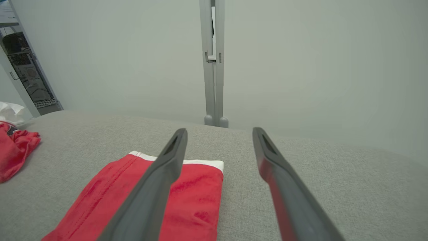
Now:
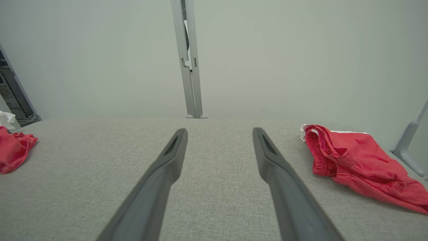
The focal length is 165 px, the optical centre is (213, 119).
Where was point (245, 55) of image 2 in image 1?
[281, 53]
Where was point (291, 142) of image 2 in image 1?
[343, 182]
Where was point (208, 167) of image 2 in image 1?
[231, 214]
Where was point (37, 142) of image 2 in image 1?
[40, 143]
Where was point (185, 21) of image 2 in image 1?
[213, 8]
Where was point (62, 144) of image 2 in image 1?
[64, 149]
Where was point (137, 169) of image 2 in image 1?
hidden
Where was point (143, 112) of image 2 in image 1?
[159, 108]
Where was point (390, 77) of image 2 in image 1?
out of view
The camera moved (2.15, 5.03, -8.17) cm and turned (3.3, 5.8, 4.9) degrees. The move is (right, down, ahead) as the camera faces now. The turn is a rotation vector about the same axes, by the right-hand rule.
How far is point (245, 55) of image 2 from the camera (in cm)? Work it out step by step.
Match in image 1: (281, 53)
Lens distortion: small
Without the rotation = (281, 53) rotated by (-3.3, -5.8, -4.9) degrees = (256, 61)
Parallax in x = 256 - 245 = 11 px
Pixels from centre = 256 - 213 = 43 px
Depth = (focal length * move right - pixels from centre * move ahead) / parallax = (165 * 2.15 - 43 * (-8.17)) / 11 = (354.75 - (-351.31)) / 11 = 706.06 / 11 = 64.2 cm
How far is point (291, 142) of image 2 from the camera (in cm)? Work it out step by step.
Match in image 1: (343, 182)
Lens distortion: small
Without the rotation = (343, 182) rotated by (-3.3, -5.8, -4.9) degrees = (325, 178)
Parallax in y = 178 - 142 = 36 px
Pixels from centre = 178 - 119 = 59 px
Depth = (focal length * move down - pixels from centre * move ahead) / parallax = (165 * 5.03 - 59 * (-8.17)) / 36 = (829.95 - (-482.03)) / 36 = 1311.98 / 36 = 36.4 cm
